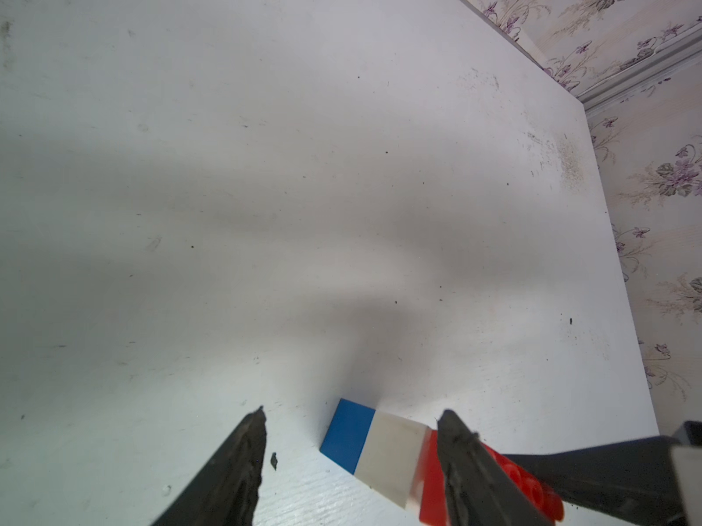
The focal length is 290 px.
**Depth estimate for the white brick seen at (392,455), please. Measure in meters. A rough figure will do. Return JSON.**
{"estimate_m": 0.14}

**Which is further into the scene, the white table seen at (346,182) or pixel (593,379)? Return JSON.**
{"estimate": "pixel (593,379)"}

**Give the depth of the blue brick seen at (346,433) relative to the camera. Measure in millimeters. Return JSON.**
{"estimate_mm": 176}

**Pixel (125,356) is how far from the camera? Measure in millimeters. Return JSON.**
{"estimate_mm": 143}

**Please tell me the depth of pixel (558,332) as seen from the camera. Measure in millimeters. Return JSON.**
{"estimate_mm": 382}

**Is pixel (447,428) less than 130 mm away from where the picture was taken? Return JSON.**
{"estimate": true}

